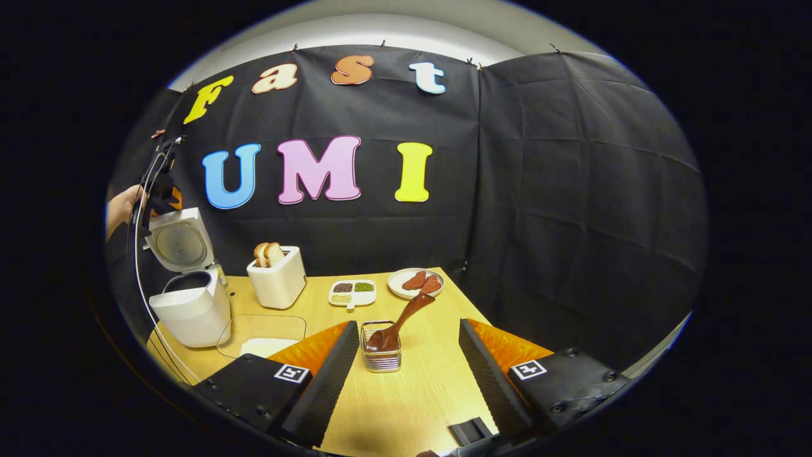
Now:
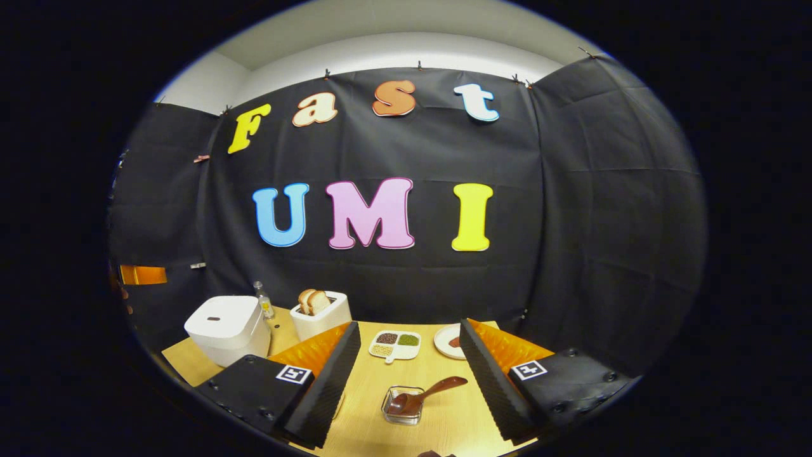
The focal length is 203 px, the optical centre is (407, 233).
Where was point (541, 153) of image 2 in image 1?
[479, 122]
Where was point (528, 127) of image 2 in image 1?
[470, 101]
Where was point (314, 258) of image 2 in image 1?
[262, 217]
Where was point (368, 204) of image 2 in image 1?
[318, 159]
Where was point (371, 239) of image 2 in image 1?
[319, 192]
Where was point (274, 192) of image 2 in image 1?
[225, 154]
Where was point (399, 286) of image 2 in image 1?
[346, 238]
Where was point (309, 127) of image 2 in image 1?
[267, 94]
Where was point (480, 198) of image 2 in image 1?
[421, 156]
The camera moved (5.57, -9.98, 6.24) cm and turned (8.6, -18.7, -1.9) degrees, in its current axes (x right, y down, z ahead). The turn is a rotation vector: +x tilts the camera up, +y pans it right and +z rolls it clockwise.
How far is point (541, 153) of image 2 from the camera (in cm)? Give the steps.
In image 1: (479, 122)
Lens distortion: too large to triangulate
Estimated depth: about 81.4 cm
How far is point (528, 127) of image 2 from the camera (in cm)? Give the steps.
In image 1: (470, 101)
Lens distortion: too large to triangulate
Estimated depth: about 81.0 cm
